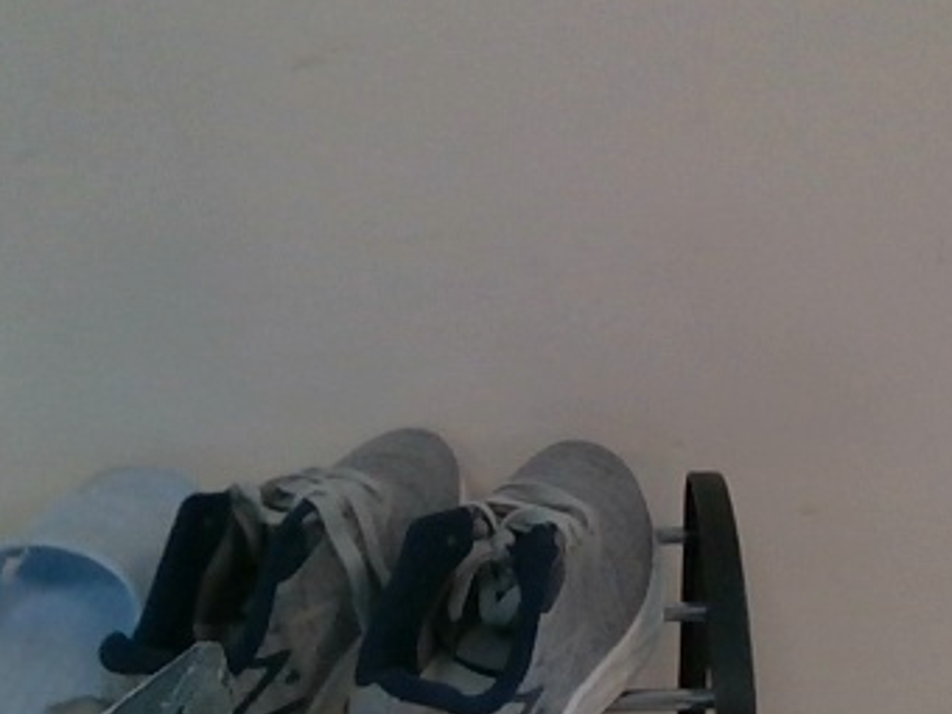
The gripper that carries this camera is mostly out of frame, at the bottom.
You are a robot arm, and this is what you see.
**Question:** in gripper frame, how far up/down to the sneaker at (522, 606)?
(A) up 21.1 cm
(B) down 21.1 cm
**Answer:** (B)

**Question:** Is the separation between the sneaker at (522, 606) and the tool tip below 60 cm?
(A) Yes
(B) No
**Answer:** (A)

